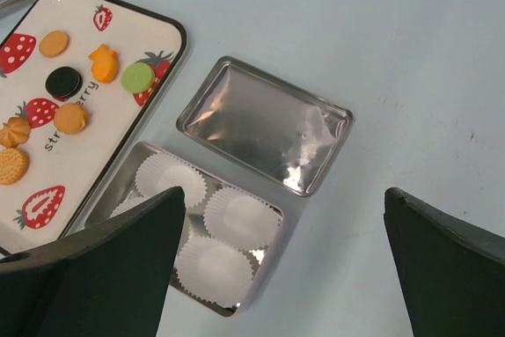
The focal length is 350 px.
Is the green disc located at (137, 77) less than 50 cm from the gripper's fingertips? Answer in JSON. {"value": true}
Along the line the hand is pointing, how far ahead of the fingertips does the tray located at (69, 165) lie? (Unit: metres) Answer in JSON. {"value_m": 0.180}
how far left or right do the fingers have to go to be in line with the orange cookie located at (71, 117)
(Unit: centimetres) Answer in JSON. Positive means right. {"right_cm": -27.3}
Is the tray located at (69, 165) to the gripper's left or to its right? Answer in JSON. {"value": "left"}
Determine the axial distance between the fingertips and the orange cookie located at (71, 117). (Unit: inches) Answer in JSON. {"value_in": 9.1}
